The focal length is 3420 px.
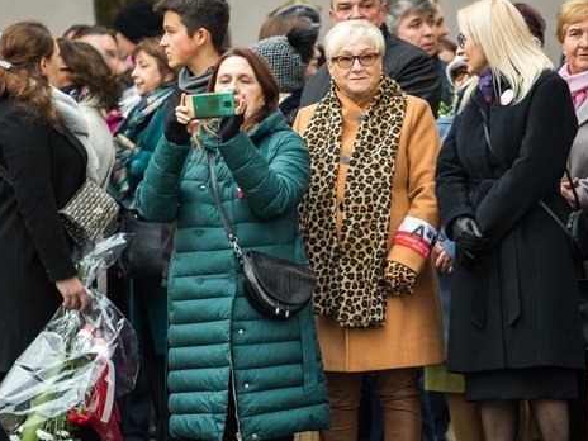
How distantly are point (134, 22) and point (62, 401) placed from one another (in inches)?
309

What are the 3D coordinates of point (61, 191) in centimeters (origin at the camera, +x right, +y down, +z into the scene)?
(-96, -12, 1415)

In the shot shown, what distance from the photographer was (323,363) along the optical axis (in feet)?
43.5

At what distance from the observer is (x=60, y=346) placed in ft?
45.4

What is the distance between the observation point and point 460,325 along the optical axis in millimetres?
12963

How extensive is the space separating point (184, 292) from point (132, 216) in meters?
3.35

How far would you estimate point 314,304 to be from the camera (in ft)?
43.4

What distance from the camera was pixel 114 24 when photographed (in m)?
22.1

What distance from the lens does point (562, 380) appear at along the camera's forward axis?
12.8m

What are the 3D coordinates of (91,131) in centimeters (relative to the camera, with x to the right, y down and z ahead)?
(-93, -41, 1576)

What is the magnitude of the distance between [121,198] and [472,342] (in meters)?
3.58

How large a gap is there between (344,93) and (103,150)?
2.66 metres

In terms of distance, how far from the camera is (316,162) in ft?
43.6

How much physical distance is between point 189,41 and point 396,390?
5.47 feet

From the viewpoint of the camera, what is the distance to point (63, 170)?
46.3ft

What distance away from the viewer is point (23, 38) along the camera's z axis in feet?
46.0

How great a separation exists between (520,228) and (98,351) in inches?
80.3

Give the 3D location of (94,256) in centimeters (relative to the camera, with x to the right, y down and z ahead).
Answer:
(-84, 15, 1436)
